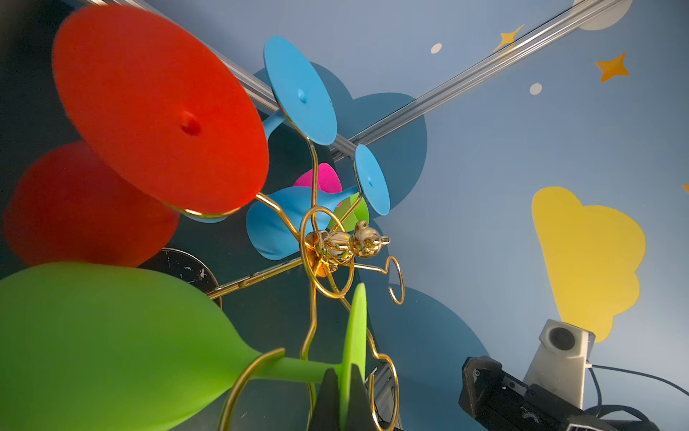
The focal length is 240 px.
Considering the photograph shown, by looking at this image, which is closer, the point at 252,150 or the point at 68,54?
the point at 68,54

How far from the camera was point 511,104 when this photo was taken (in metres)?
0.628

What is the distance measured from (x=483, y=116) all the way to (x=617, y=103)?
0.250 meters

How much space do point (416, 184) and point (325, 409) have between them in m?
0.767

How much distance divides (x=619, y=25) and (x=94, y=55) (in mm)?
896

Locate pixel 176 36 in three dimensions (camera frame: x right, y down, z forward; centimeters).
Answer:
(-7.1, -8.3, 10.6)

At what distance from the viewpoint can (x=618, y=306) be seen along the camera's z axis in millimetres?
543

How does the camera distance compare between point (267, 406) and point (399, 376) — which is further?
point (399, 376)

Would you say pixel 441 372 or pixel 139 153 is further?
pixel 441 372

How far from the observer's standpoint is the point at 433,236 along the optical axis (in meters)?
0.747

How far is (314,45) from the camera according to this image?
476mm

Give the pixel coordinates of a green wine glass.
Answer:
(111,336)

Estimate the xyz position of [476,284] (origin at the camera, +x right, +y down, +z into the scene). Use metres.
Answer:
(0.392, 0.120, 0.690)

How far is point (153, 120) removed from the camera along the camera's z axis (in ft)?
0.305

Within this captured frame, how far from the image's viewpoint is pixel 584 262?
0.569m

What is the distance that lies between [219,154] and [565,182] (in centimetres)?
76.6

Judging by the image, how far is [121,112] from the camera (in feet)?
0.282

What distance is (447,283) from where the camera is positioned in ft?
2.398
